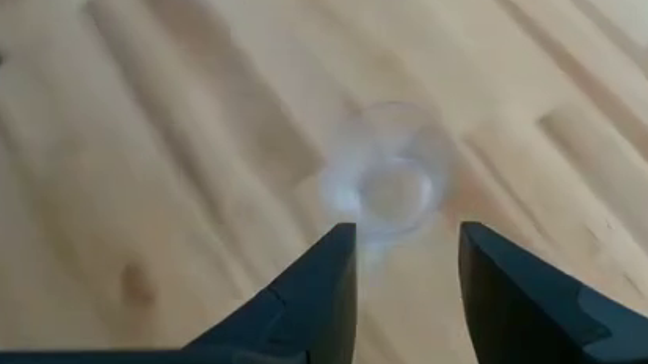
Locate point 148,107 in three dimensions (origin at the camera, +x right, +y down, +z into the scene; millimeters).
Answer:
(-130, -56, 389)

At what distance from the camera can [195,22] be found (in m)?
0.400

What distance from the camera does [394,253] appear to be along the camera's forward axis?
13.39 inches

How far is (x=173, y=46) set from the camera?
0.398m

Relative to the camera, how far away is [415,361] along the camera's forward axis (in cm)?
32.3

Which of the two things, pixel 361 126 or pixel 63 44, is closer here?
pixel 361 126

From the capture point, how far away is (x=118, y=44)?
1.328 feet

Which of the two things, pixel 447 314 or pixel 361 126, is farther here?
pixel 361 126

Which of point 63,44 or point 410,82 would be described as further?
point 63,44

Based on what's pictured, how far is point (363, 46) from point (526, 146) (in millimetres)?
139

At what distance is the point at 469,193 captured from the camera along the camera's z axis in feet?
1.123

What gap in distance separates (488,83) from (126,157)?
26.8cm

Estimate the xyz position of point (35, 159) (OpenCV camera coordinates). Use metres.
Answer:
(-0.212, -0.017, 0.391)

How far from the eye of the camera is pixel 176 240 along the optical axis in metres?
0.362

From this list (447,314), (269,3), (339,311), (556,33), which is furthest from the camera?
(269,3)

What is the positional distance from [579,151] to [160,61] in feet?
1.032

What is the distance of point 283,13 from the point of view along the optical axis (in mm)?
392

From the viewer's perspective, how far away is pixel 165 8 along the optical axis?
16.00 inches

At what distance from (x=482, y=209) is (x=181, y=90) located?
9.30 inches

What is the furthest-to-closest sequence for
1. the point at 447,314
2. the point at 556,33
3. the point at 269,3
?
the point at 269,3, the point at 556,33, the point at 447,314

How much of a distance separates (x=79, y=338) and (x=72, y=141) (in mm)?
140

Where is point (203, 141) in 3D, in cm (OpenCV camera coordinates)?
(-8.7, -2.9, 37.7)
